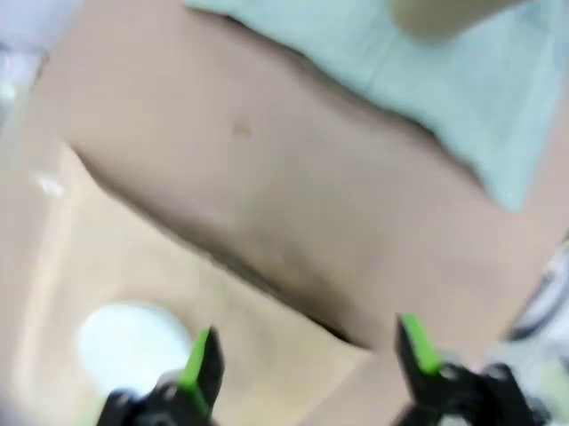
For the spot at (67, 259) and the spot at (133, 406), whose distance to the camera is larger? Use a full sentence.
Seen from the camera, of the spot at (67, 259) and the spot at (133, 406) the further one is the spot at (67, 259).

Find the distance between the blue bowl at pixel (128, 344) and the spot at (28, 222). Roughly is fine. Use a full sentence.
The Euclidean distance from the blue bowl at pixel (128, 344) to the spot at (28, 222) measures 18 centimeters.

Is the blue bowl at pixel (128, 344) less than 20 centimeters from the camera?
nope

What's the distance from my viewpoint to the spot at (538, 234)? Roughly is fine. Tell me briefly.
The spot at (538, 234) is at a depth of 28 centimeters.

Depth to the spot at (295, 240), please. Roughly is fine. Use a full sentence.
From the viewpoint of this photo, the spot at (295, 240) is 28 centimeters away.

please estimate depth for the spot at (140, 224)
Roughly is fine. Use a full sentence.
Looking through the camera, the spot at (140, 224) is about 27 centimeters away.

